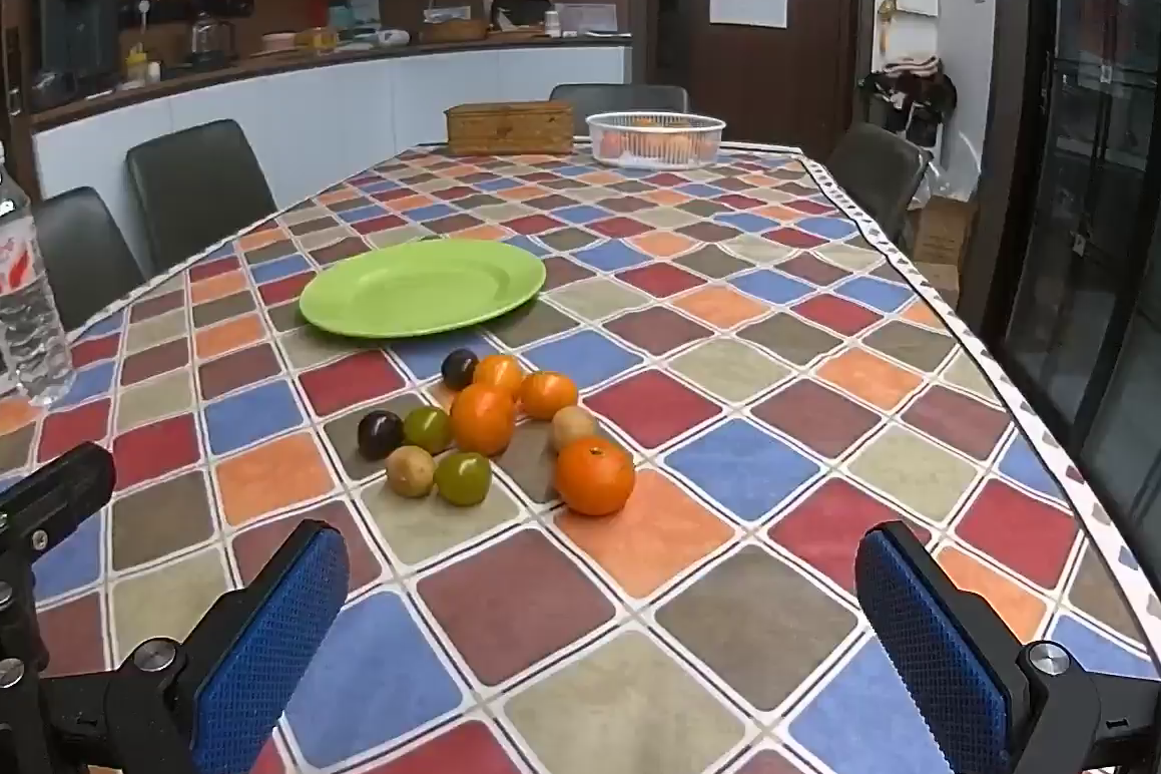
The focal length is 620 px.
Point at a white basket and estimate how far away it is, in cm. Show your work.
Position in the image: (629, 139)
Edge pixels: (591, 140), (720, 140)
Size in pixels = 720 − 591 = 129 px
True size ≈ 23.3 cm
Depth = focal length × true size / size in pixels = 620 × 23.3 / 129 = 112.0 cm
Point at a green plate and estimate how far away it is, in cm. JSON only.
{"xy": [434, 285], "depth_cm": 55.7}
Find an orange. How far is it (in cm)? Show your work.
Position in the image: (595, 474)
Edge pixels: (554, 477), (634, 477)
Size in pixels = 634 − 554 = 80 px
True size ≈ 3.9 cm
Depth = focal length × true size / size in pixels = 620 × 3.9 / 80 = 30.2 cm
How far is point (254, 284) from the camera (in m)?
0.585
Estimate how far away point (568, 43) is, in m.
2.041
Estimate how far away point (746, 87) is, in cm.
244.8
